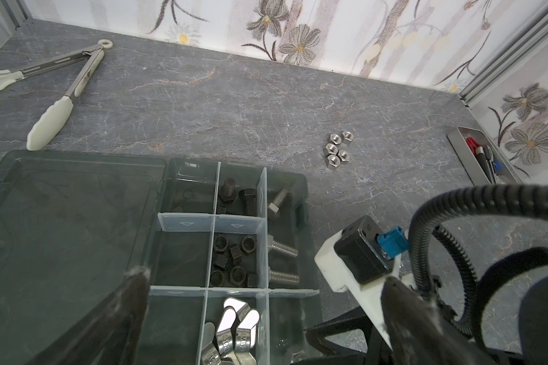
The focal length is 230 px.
What is the Euclidean distance from the gripper fingertips to the dark grey plastic organiser tray at pixel x=71, y=218 in cm? Answer in a sentence.
The Euclidean distance from the gripper fingertips to the dark grey plastic organiser tray at pixel x=71, y=218 is 31.2 centimeters.
